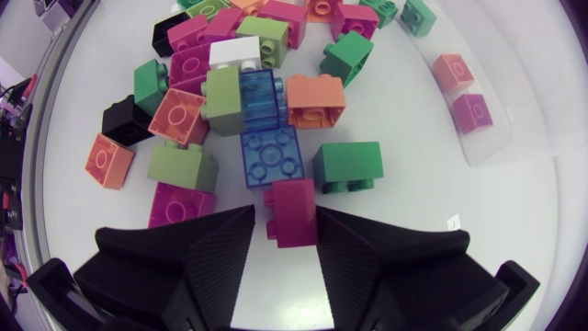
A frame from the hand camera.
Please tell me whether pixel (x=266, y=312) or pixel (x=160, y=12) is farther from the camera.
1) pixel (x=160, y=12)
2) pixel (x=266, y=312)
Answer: 1
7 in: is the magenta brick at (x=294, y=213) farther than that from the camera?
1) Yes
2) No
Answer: 2
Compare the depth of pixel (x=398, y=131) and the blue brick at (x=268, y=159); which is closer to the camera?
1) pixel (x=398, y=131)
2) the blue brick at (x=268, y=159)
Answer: 2
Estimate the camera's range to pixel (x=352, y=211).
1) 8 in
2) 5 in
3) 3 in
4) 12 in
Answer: 2
